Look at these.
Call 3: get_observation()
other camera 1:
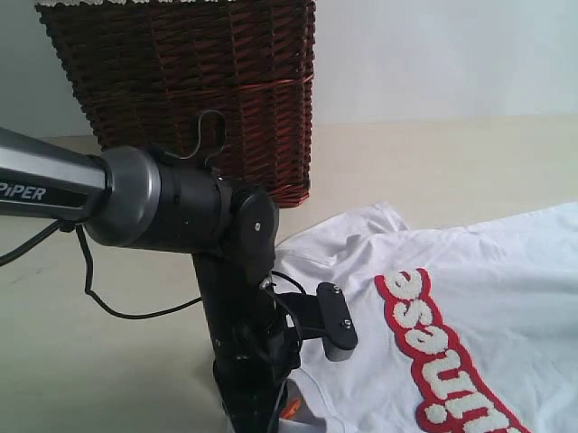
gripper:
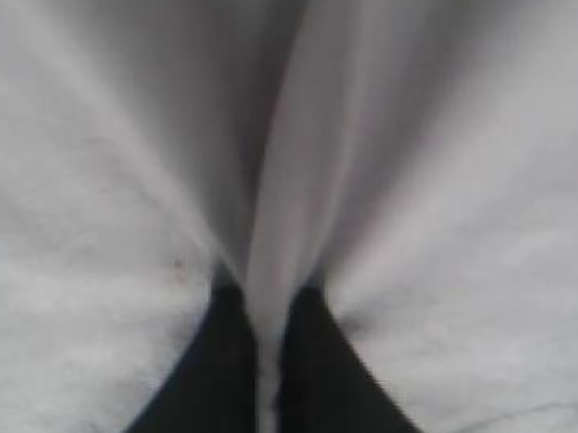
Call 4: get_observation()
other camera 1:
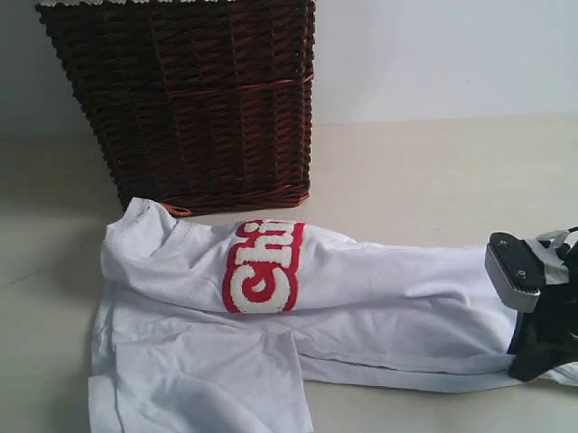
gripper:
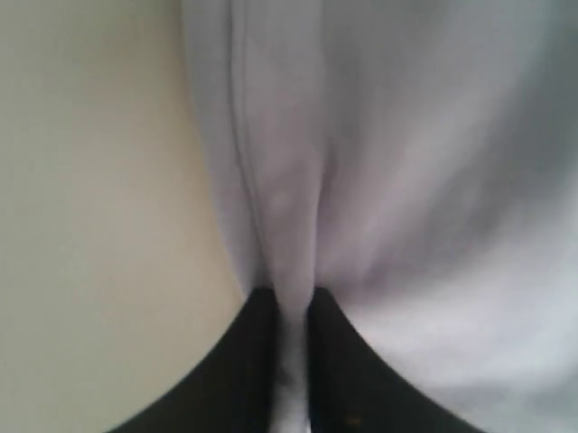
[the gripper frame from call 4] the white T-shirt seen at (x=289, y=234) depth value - 115mm.
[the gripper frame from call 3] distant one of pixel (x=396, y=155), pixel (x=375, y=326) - Pixel (x=375, y=326).
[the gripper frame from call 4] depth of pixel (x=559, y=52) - 106mm.
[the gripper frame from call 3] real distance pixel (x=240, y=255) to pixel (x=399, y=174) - 26mm.
